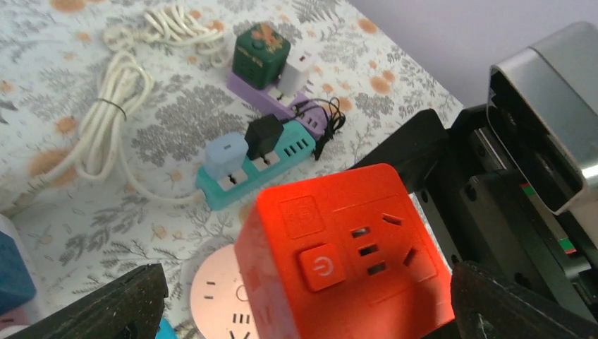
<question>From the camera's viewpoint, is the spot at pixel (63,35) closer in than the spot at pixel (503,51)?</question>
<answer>Yes.</answer>
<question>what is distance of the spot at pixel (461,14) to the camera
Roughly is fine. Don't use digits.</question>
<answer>Five hundred ninety-one millimetres.</answer>
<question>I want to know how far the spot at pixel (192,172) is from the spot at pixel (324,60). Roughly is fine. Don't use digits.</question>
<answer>Three hundred twenty-four millimetres.</answer>
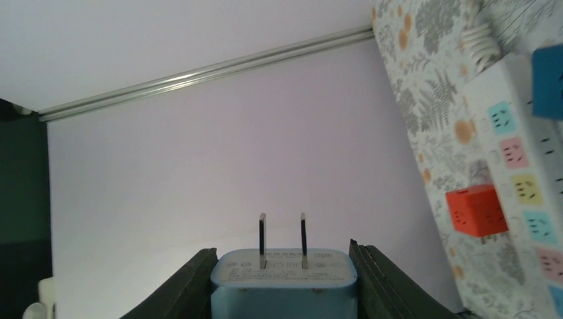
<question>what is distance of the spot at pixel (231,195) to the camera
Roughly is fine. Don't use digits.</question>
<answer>Seven hundred thirty-one millimetres.</answer>
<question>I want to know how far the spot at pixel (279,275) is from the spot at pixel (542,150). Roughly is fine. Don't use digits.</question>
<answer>Three hundred forty-seven millimetres.</answer>
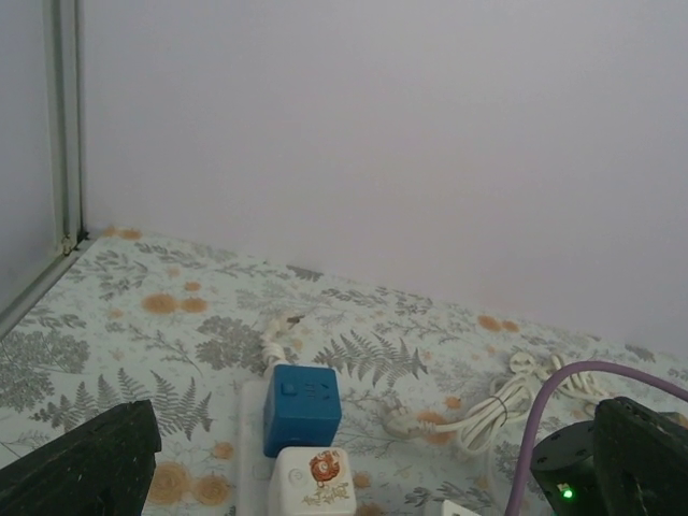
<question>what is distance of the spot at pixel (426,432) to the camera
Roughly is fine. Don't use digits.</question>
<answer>Four hundred ninety-nine millimetres.</answer>
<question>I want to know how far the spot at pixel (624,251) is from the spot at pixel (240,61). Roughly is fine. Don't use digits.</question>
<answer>Six hundred twenty-five millimetres.</answer>
